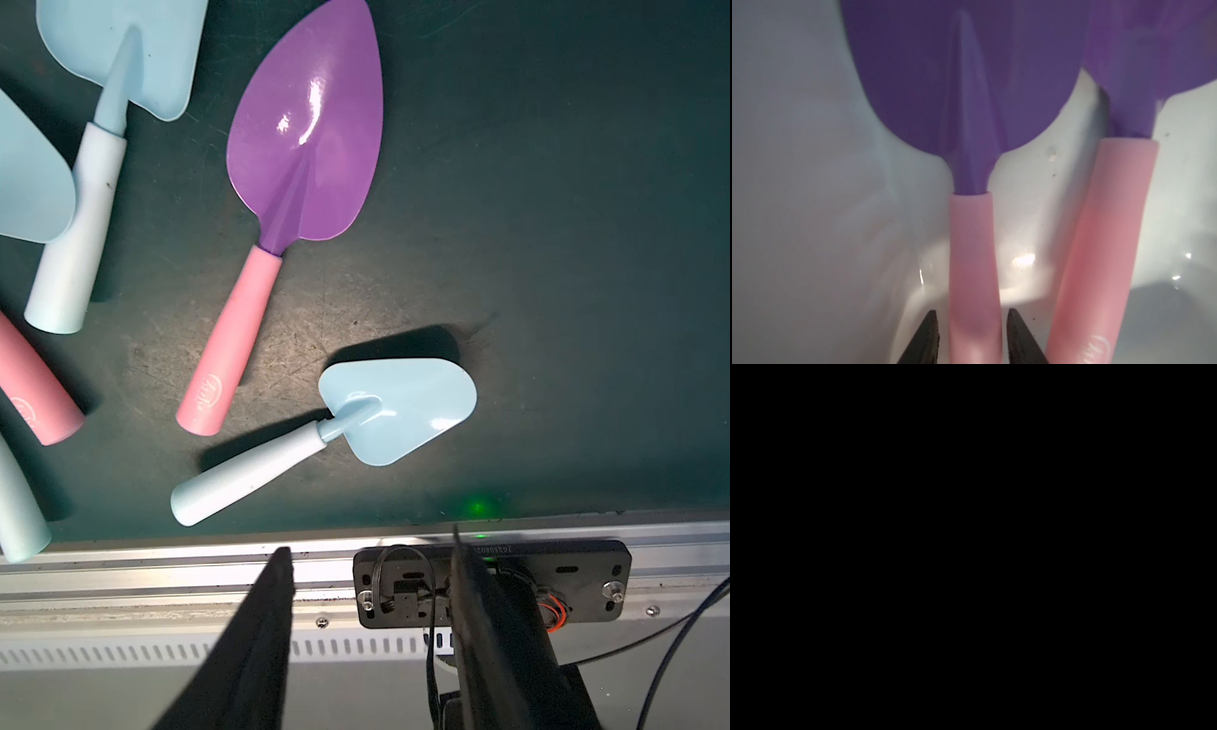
At what distance from the camera does point (1001, 182) appear in cm? roughly 8.5cm
Find the depth of point (1086, 292). (Unit: cm) roughly 7.9cm
Which of these two is further from the camera: point (1098, 41), point (1187, 233)? point (1187, 233)
In this picture, how far from the camera is point (844, 26) in cm? roughly 6.8cm
So how far is point (844, 26) from point (1086, 292) in cm? roughly 12.4cm
distance from point (1001, 182) to point (1187, 233) in cm? roughly 8.7cm
How far away from the viewer does point (849, 37) sit in cm? roughly 6.9cm
